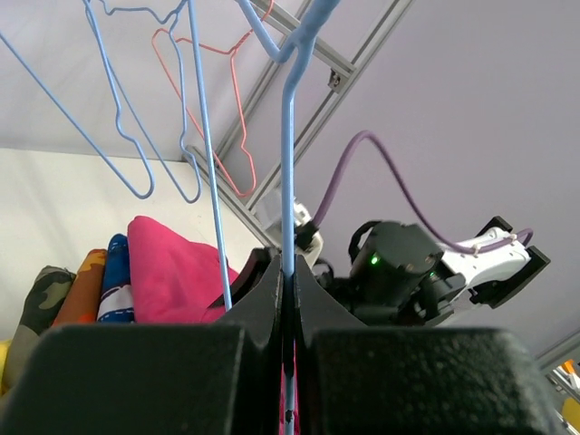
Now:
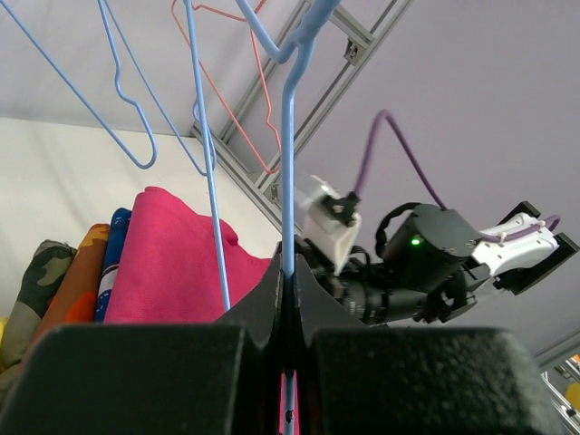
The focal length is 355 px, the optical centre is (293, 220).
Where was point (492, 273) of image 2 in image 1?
[467, 283]
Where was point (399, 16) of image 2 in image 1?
[378, 47]
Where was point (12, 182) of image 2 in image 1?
[10, 211]
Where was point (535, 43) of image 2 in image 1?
[503, 71]
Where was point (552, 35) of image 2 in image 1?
[518, 64]
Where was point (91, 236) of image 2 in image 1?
[89, 261]
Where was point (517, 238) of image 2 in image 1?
[490, 250]
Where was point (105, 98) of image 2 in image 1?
[100, 127]
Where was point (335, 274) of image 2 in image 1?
hidden
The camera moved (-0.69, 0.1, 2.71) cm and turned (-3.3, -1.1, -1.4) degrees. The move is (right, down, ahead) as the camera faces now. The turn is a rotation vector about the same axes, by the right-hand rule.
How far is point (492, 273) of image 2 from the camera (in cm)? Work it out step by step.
Match in image 1: (467, 283)
Lens distortion: small
Without the rotation = (467, 283) rotated by (3.3, 1.1, 1.4) degrees = (473, 267)
Parallax in x = 473 - 492 = -19 px
Pixels from centre = 473 - 293 = 180 px
Depth = (focal length * move right - pixels from centre * move ahead) / parallax = (355 * (-0.69) - 180 * 2.71) / (-19) = (-244.95 - 487.8) / (-19) = -732.75 / (-19) = 38.6 cm
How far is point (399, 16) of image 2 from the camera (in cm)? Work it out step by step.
Match in image 1: (378, 47)
Lens distortion: small
Without the rotation = (378, 47) rotated by (3.3, 1.1, 1.4) degrees = (393, 22)
Parallax in x = 393 - 399 = -6 px, too small to triangulate
Estimated depth ≈ 76.5 cm
